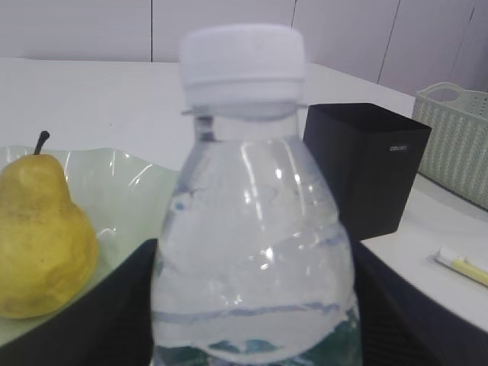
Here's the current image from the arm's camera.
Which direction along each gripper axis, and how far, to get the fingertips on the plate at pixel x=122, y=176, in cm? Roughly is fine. Left by 10 cm, down by 4 cm, forward by 18 cm.
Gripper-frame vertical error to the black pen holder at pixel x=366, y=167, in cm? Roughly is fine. Down by 3 cm.
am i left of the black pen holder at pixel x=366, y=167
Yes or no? Yes.
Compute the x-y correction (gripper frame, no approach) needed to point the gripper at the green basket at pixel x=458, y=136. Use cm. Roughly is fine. Right by 24 cm, down by 5 cm.
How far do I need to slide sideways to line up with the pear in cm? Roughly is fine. Left by 11 cm.
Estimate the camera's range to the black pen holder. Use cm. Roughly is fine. 29 cm.
